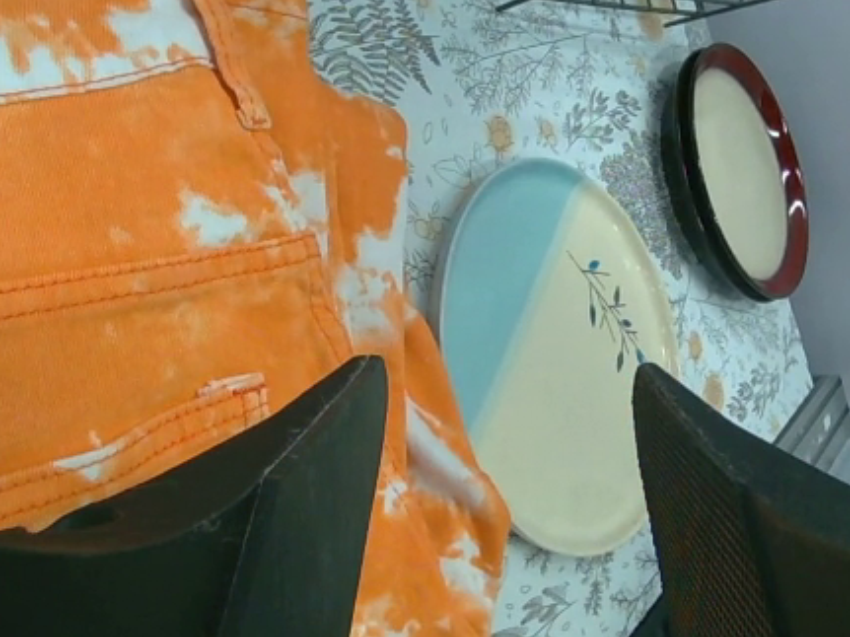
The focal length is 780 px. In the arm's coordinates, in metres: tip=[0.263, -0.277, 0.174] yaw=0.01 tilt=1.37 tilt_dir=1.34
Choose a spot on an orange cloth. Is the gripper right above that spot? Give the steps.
Orange cloth: at (152, 217)
Going straight down, the gripper lands at: (186, 445)
Offset right in the image ≈ -0.025 m
Offset up in the image ≈ 0.060 m
Image right, in the arm's axes = (cos(yaw), sin(yaw)) = (cos(0.01), sin(0.01)) = (1.000, 0.010)
Image up, in the arm's axes = (-sin(yaw), cos(yaw)) = (-0.010, 1.000)
Move = offset right * image right + offset up * image up = -0.025 * (1.000, 0.010) + 0.060 * (-0.010, 1.000) = (-0.026, 0.060) m
Goal = tip + move = (0.263, -0.277) + (-0.026, 0.060) = (0.237, -0.217) m
Distance to move = sqrt((-0.026)^2 + 0.060^2) = 0.065 m
Lined up (within 0.02 m)? 0.065 >= 0.02, so no
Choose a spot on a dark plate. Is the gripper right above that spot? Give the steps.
Dark plate: at (687, 184)
Going straight down, the gripper lands at: (186, 445)
Offset right in the image ≈ 0.319 m
Offset up in the image ≈ 0.222 m
Image right, in the arm's axes = (cos(yaw), sin(yaw)) = (cos(0.01), sin(0.01)) = (1.000, 0.010)
Image up, in the arm's axes = (-sin(yaw), cos(yaw)) = (-0.010, 1.000)
Move = offset right * image right + offset up * image up = 0.319 * (1.000, 0.010) + 0.222 * (-0.010, 1.000) = (0.317, 0.225) m
Goal = tip + move = (0.263, -0.277) + (0.317, 0.225) = (0.580, -0.052) m
Distance to move = sqrt(0.317^2 + 0.225^2) = 0.389 m
Lined up (within 0.02 m)? 0.389 >= 0.02, so no
